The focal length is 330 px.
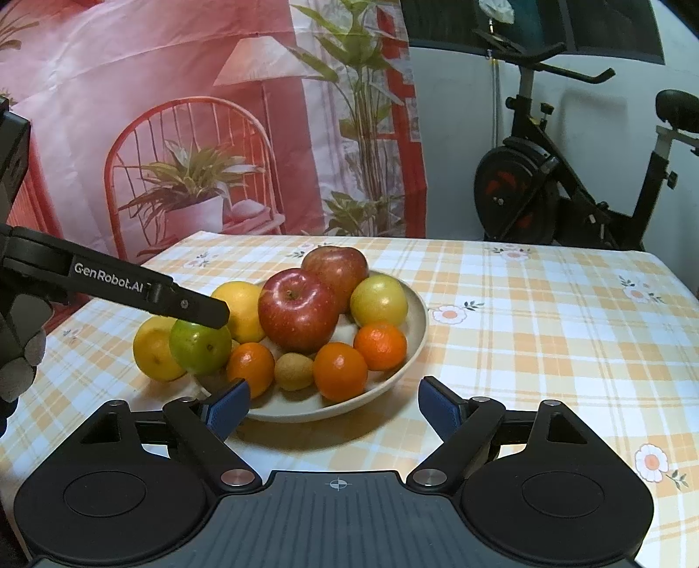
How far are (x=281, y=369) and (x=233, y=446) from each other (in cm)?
6.3

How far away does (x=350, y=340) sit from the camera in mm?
269

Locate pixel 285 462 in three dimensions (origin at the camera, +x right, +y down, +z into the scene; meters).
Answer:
(-0.030, 0.095, 0.181)

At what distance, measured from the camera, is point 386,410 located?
0.671 feet

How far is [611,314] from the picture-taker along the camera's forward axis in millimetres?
234

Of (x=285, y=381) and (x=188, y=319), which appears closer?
(x=188, y=319)

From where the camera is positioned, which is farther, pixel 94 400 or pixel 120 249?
pixel 120 249

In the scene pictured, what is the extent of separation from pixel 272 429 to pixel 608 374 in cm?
25.5

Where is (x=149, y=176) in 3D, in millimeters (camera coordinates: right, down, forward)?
(-406, -283, 589)

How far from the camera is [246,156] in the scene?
69.1 cm

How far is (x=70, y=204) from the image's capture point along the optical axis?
0.51 meters

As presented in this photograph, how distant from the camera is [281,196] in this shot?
0.79 meters

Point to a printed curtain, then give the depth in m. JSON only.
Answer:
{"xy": [174, 109], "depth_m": 0.553}

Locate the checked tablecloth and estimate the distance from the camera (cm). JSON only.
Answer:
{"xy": [545, 349], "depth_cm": 22.1}

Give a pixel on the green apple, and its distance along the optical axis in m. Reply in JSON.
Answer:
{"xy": [201, 349], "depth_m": 0.205}

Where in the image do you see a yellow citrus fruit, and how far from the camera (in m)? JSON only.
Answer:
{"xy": [153, 349], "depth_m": 0.230}

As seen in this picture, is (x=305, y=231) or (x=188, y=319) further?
(x=305, y=231)

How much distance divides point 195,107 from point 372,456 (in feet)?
2.42

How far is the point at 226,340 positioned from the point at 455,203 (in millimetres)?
1495

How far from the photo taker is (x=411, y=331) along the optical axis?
252mm

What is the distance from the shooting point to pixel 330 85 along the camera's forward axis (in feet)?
2.34

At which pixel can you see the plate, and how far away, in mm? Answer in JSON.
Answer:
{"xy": [414, 314], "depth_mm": 259}
